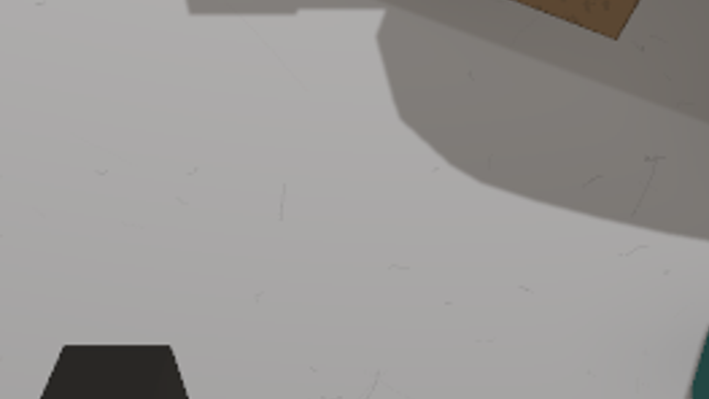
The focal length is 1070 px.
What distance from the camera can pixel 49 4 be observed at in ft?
0.846

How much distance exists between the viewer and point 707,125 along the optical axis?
25.2 cm

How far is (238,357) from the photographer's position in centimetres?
33.4

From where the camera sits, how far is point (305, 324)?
1.052ft

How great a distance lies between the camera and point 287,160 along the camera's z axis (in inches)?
11.00

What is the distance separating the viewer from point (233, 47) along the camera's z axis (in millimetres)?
258

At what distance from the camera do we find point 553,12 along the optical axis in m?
0.203

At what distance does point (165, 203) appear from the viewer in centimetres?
29.6
